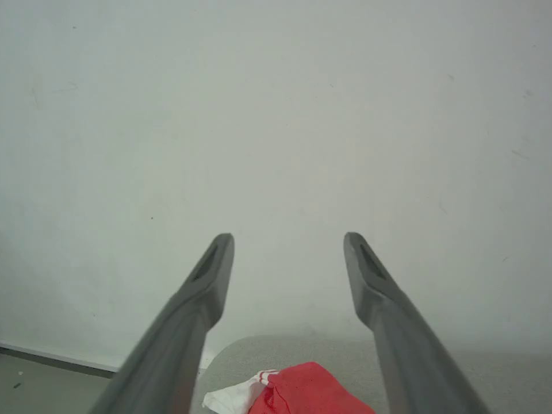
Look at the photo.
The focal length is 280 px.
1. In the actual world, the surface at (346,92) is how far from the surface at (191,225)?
They're about 17.3 in apart.
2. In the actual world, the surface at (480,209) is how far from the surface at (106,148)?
They're about 30.6 in apart.
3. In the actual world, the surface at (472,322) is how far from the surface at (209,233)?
They're about 23.1 in apart.
